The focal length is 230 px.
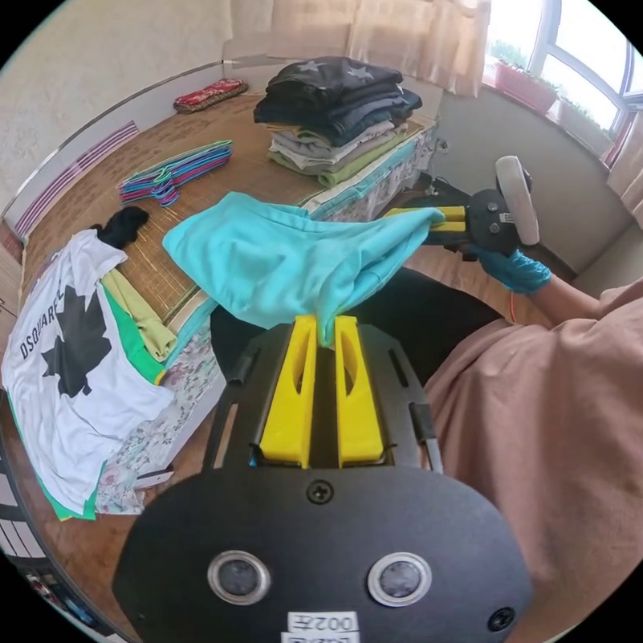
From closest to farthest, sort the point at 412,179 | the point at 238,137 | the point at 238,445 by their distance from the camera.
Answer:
the point at 238,445 → the point at 238,137 → the point at 412,179

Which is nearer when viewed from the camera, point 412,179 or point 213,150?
point 213,150

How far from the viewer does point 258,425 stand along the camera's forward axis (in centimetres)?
6.7

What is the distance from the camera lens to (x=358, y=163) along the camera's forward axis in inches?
24.75

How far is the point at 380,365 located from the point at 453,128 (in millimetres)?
1707

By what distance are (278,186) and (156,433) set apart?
30.07 inches

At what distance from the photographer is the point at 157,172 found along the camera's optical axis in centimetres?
53.6

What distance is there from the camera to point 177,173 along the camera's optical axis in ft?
1.86

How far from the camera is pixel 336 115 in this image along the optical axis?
15.63 inches

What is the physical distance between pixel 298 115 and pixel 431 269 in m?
0.98

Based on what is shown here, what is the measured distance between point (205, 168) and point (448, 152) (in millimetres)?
1475

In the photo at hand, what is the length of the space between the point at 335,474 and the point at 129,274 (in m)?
0.67

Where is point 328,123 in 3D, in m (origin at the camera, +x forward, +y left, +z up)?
(0.412, -0.012, 0.466)

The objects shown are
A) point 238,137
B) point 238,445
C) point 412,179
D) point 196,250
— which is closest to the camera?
point 238,445

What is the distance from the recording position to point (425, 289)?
33.3 cm

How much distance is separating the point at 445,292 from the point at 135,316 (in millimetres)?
585

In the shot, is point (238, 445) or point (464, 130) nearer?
point (238, 445)

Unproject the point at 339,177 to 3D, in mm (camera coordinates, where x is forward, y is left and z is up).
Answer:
(587, -49, 422)

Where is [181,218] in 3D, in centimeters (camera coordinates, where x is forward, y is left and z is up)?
(54.2, 40.7, 29.1)

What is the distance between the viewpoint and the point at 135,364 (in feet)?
1.06

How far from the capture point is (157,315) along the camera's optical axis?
1.355 ft

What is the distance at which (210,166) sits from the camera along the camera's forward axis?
0.65 meters

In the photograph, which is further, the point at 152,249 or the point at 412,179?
the point at 412,179
